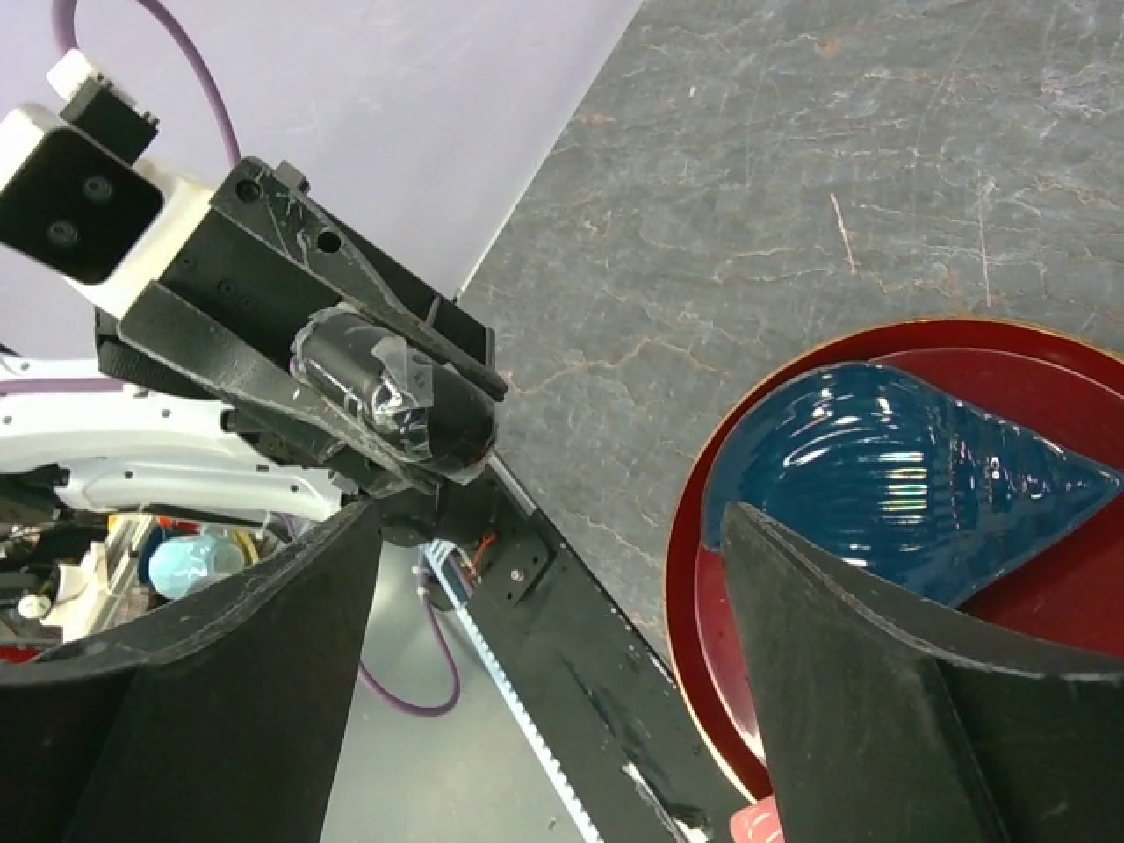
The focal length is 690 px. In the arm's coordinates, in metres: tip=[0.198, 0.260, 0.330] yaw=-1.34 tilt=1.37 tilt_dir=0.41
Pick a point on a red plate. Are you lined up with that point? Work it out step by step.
Red plate: pixel (1047, 381)
Going straight down, the gripper lands at: (946, 644)
Gap right in the picture ≈ 0.080 m
Gap up in the picture ≈ 0.127 m
Picture right, in the arm's axes = (cos(yaw), sin(yaw)) = (cos(-1.34), sin(-1.34)) = (0.229, -0.973)
Picture up, in the arm's axes = (-sin(yaw), cos(yaw)) = (0.973, 0.229)
Move = gap right · picture right + gap up · picture up = 0.080 · (0.229, -0.973) + 0.127 · (0.973, 0.229) = (0.142, -0.049) m
Goal = tip + move = (0.198, 0.260) + (0.142, -0.049) = (0.340, 0.211) m
Distance to move = √(0.142² + (-0.049)²) = 0.150 m
Lined up (within 0.02 m)? 0.150 ≥ 0.02, so no
